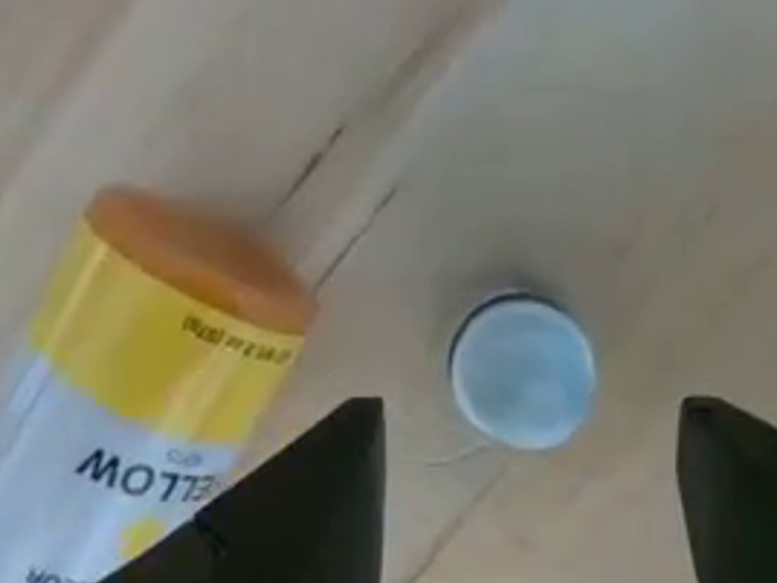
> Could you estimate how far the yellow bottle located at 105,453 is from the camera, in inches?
4.6 in.
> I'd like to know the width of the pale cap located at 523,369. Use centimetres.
2.0 cm.
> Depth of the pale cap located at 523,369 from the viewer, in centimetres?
12.9 cm.
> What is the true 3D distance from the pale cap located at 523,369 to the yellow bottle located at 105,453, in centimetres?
5.5 cm.
